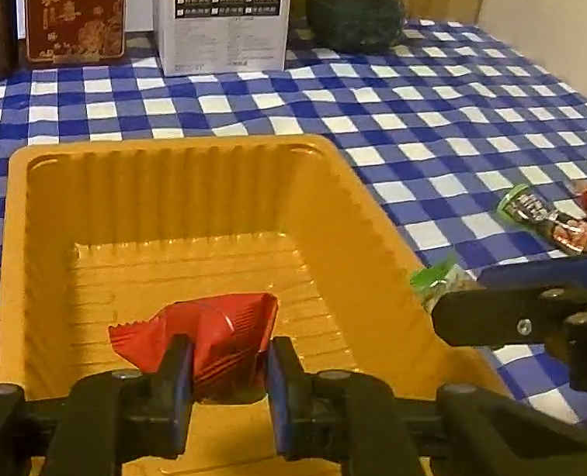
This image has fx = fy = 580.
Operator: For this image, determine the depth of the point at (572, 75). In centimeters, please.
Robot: Close to 73.4 centimeters.
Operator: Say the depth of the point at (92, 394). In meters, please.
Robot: Roughly 0.093 meters from the viewpoint.
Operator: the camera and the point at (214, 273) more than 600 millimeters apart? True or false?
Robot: False
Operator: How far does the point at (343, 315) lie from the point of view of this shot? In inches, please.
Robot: That's 14.0 inches.
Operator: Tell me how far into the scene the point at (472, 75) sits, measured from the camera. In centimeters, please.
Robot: 70.3 centimeters or so.
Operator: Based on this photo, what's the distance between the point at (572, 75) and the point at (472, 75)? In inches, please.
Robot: Best guess: 6.8 inches.
